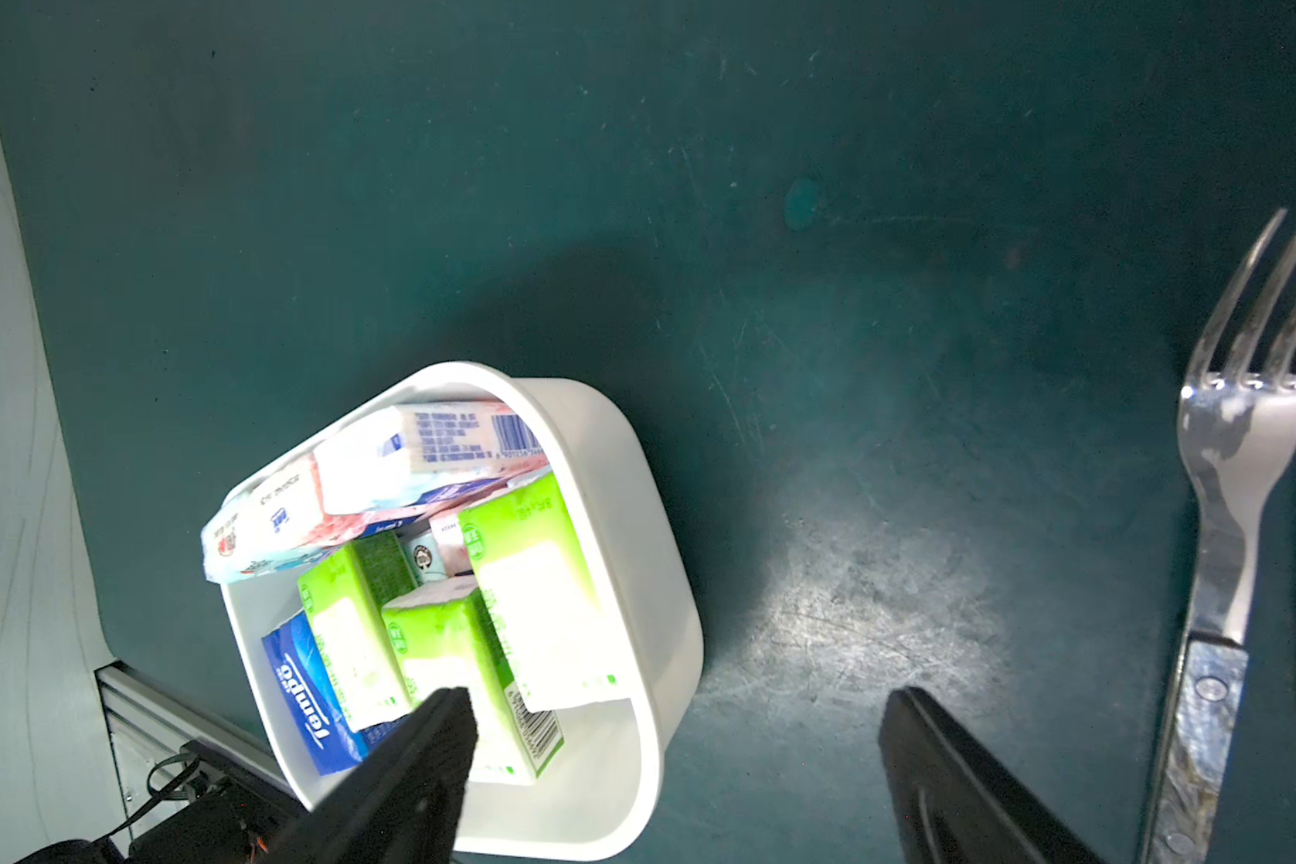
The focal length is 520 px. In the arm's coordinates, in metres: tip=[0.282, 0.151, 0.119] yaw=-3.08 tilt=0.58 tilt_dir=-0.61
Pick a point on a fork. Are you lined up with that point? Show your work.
Fork: pixel (1245, 412)
Where the gripper would land: (809, 546)
Error right in the picture ≈ 0.111 m
Error up in the picture ≈ 0.051 m
Picture right, in the arm's axes = (cos(yaw), sin(yaw)) = (cos(-3.08), sin(-3.08)) = (-0.998, -0.062)
Picture up, in the arm's axes = (-sin(yaw), cos(yaw)) = (0.062, -0.998)
Move = error right * picture right + error up * picture up = 0.111 * (-0.998, -0.062) + 0.051 * (0.062, -0.998) = (-0.108, -0.058) m
Target = tip + move = (0.282, 0.151) + (-0.108, -0.058) = (0.174, 0.093) m
Length of the move = sqrt((-0.108)^2 + (-0.058)^2) = 0.123 m
Lined up (within 0.02 m)? 0.123 >= 0.02, so no
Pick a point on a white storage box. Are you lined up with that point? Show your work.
White storage box: pixel (580, 814)
Where the gripper would land: (809, 546)
Error right in the picture ≈ -0.065 m
Error up in the picture ≈ -0.086 m
Picture right, in the arm's axes = (cos(yaw), sin(yaw)) = (cos(-3.08), sin(-3.08)) = (-0.998, -0.062)
Picture up, in the arm's axes = (-sin(yaw), cos(yaw)) = (0.062, -0.998)
Move = error right * picture right + error up * picture up = -0.065 * (-0.998, -0.062) + (-0.086) * (0.062, -0.998) = (0.060, 0.090) m
Target = tip + move = (0.282, 0.151) + (0.060, 0.090) = (0.342, 0.241) m
Length of the move = sqrt(0.060^2 + 0.090^2) = 0.108 m
Lined up (within 0.02 m)? 0.108 >= 0.02, so no
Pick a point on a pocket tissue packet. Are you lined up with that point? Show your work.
Pocket tissue packet: pixel (338, 746)
Where the gripper would land: (809, 546)
Error right in the picture ≈ -0.210 m
Error up in the picture ≈ -0.111 m
Picture right, in the arm's axes = (cos(yaw), sin(yaw)) = (cos(-3.08), sin(-3.08)) = (-0.998, -0.062)
Picture up, in the arm's axes = (-sin(yaw), cos(yaw)) = (0.062, -0.998)
Move = error right * picture right + error up * picture up = -0.210 * (-0.998, -0.062) + (-0.111) * (0.062, -0.998) = (0.203, 0.124) m
Target = tip + move = (0.282, 0.151) + (0.203, 0.124) = (0.485, 0.275) m
Length of the move = sqrt(0.203^2 + 0.124^2) = 0.238 m
Lined up (within 0.02 m)? 0.238 >= 0.02, so no
